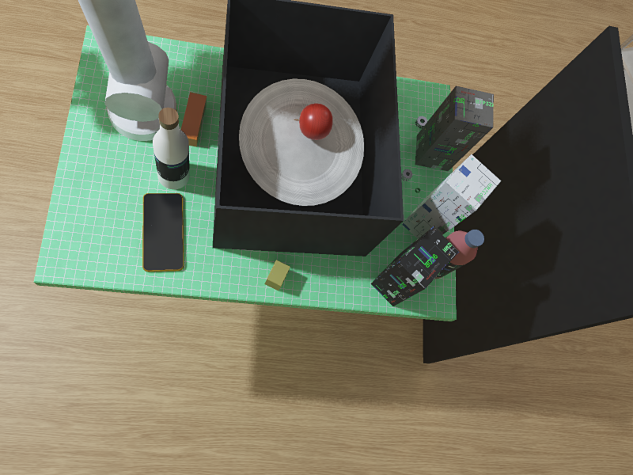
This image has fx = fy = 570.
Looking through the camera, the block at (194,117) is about 111 cm away.
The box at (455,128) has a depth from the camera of 106 cm.
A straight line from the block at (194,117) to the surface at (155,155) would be 16 cm long.
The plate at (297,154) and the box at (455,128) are 30 cm apart.
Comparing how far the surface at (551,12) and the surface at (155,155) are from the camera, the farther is the surface at (551,12).
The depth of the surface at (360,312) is 111 cm.
